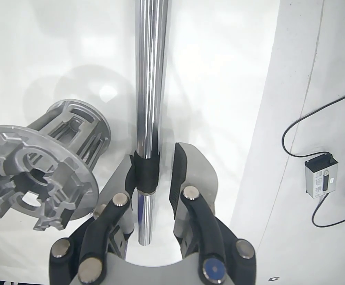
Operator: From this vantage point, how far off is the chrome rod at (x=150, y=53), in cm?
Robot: 7.9 cm
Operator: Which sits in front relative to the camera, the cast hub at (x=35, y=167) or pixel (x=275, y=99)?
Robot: the cast hub at (x=35, y=167)
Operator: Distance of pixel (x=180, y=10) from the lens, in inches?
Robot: 3.3 in
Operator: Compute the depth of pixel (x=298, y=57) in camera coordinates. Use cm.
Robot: 66.5 cm
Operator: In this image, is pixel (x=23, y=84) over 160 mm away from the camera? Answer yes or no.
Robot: no
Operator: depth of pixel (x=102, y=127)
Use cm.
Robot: 11.1 cm
